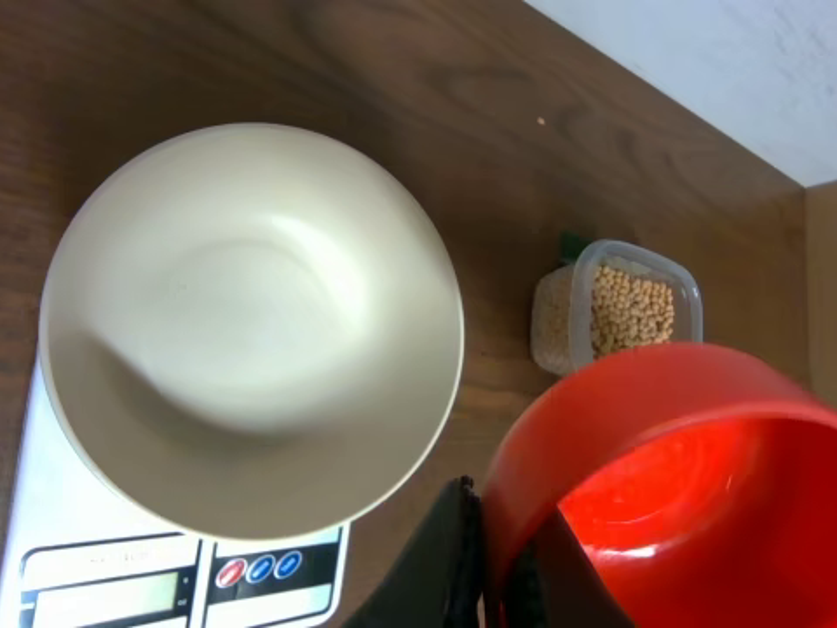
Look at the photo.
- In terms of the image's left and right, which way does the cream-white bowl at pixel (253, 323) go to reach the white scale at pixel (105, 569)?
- Left.
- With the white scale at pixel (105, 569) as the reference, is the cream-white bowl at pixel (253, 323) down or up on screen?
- Up.
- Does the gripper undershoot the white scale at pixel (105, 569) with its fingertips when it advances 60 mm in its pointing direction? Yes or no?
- Yes.
